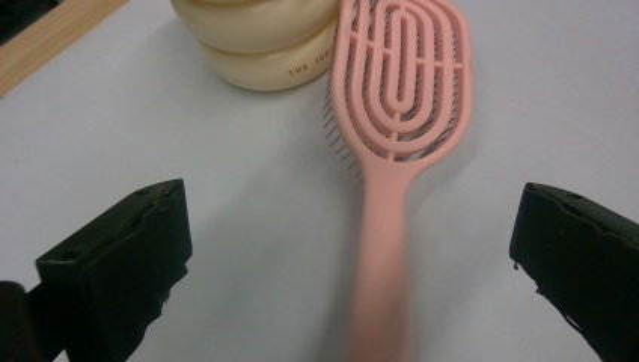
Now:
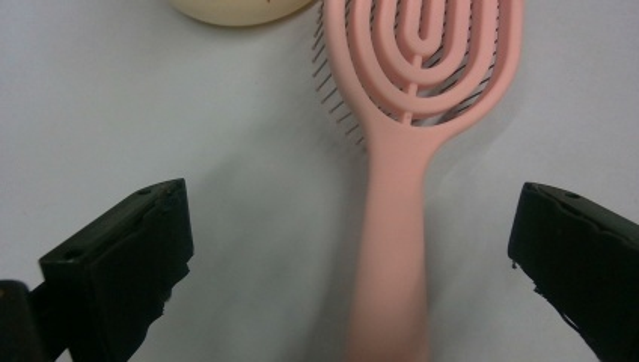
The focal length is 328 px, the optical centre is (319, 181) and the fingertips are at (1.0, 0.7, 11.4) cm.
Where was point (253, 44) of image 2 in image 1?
[278, 104]
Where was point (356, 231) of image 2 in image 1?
[356, 244]
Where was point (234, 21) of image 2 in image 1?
[264, 87]
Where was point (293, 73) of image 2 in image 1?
[308, 125]
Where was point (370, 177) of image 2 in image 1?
[364, 198]
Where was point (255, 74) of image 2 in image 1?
[279, 126]
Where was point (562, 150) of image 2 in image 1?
[516, 179]
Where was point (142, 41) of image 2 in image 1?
[194, 101]
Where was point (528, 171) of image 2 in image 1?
[491, 195]
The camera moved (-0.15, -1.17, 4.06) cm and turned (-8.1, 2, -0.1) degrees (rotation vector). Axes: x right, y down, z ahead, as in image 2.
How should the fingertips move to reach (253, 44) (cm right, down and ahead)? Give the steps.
In image 1: (278, 104)
Lens distortion: small
Corrected for the turn = (278, 104) rotated by (8.1, -2, 0.1) degrees = (264, 52)
Parallax in x = 264 − 253 = 11 px
Pixels from centre = 264 − 319 = -55 px
Depth = (focal length × move right − pixels from centre × move ahead) / parallax = (328 × (-0.15) − (-55) × 4.06) / 11 = (-49.2 − (-223.3)) / 11 = 174.1 / 11 = 15.8 cm
Right of the camera = (x − centre x) × depth / focal length = (253 − 319) × 15.8 / 328 = -3.2 cm
Down from the camera = (y − centre y) × depth / focal length = (44 − 181) × 15.8 / 328 = -6.6 cm
Offset = (right, down, depth) − fingertips = (-3.2, -6.6, 15.8) − (1.0, 0.7, 11.4) = (-4.2, -7.3, 4.4) cm
Is that point where the fingertips would close? no
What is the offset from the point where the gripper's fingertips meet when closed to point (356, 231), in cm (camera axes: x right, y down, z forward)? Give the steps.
In image 1: (356, 244)
Lens distortion: small
Corrected for the turn = (356, 244) rotated by (8.1, -2, 0.1) degrees = (344, 197)
Parallax in y = 197 − 231 = -34 px
Pixels from centre = 197 − 181 = 16 px
Depth = (focal length × move down − pixels from centre × move ahead) / parallax = (328 × (-1.17) − 16 × 4.06) / (-34) = (-383.76 − 64.96) / (-34) = -448.72 / (-34) = 13.2 cm
Right of the camera = (x − centre x) × depth / focal length = (356 − 319) × 13.2 / 328 = 1.5 cm
Down from the camera = (y − centre y) × depth / focal length = (231 − 181) × 13.2 / 328 = 2.0 cm
Offset = (right, down, depth) − fingertips = (1.5, 2.0, 13.2) − (1.0, 0.7, 11.4) = (0.5, 1.3, 1.8) cm
Is that point where the fingertips would close? maybe
